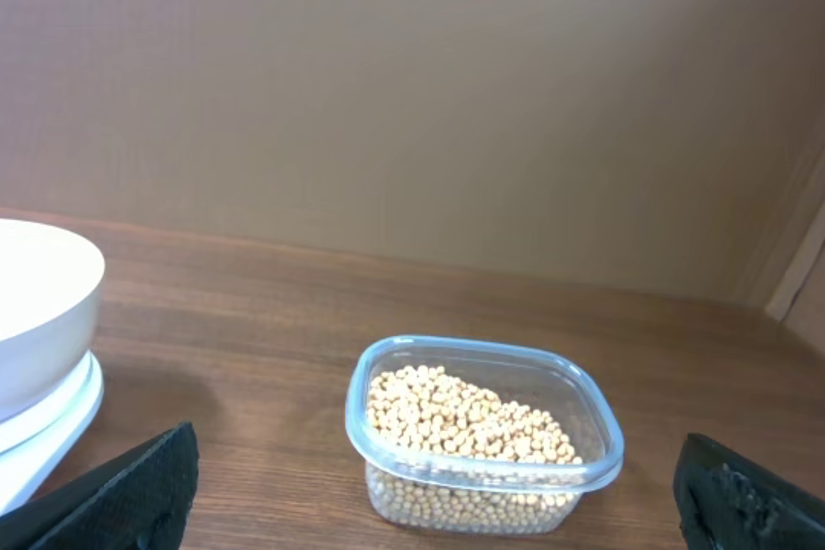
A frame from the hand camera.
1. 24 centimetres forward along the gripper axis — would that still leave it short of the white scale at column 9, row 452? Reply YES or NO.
NO
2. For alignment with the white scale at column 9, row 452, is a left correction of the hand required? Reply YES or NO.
YES
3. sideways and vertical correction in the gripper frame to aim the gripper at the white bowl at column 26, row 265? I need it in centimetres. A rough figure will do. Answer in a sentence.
The alignment correction needed for the white bowl at column 26, row 265 in the gripper's frame is 27 centimetres to the left and 6 centimetres down.
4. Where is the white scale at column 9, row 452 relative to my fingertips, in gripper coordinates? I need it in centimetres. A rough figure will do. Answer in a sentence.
Measured from the fingertips in gripper coordinates, the white scale at column 9, row 452 lies 23 centimetres to the left, 12 centimetres down and 12 centimetres forward.
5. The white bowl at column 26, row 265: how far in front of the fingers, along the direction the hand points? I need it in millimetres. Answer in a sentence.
The forward distance from the fingertips along the gripper's axis to the white bowl at column 26, row 265 is 225 millimetres.
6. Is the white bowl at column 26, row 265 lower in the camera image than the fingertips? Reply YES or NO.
NO.
